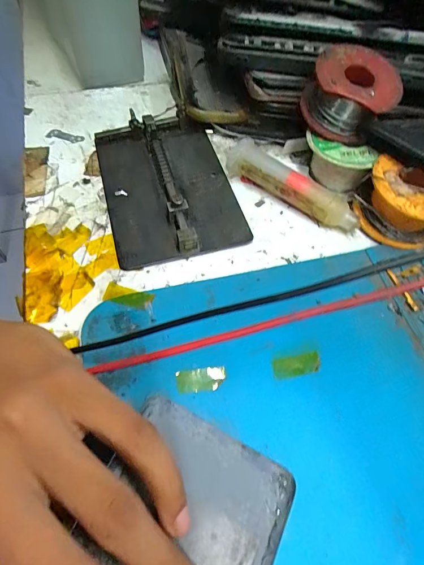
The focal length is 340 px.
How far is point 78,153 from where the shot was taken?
240 mm

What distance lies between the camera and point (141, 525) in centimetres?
10.7

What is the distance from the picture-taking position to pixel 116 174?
0.23m

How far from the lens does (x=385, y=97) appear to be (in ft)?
0.64

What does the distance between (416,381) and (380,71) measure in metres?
0.18

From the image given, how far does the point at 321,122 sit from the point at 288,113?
0.097 feet

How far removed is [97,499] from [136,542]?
1.8 cm

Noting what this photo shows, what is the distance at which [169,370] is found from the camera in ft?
0.53

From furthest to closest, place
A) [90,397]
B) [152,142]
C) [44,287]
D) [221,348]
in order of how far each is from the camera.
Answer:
[152,142]
[44,287]
[221,348]
[90,397]

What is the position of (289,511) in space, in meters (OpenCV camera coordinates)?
(0.030, 0.090, 0.135)

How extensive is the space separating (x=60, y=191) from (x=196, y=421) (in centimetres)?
16.7

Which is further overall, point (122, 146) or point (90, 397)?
point (122, 146)

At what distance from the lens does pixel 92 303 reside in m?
0.18

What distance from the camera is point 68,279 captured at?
0.19 m

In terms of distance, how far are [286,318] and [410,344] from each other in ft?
0.29

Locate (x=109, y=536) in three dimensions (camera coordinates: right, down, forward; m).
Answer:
(-0.030, 0.075, 0.102)

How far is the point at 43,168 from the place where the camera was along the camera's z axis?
0.23 m

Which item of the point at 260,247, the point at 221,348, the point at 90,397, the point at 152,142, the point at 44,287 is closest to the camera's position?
the point at 90,397

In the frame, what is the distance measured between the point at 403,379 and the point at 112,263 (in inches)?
6.36

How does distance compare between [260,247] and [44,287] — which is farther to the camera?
[260,247]

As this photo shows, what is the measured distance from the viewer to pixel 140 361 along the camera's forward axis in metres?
0.14

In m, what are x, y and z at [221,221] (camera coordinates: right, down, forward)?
(0.006, -0.037, 0.210)
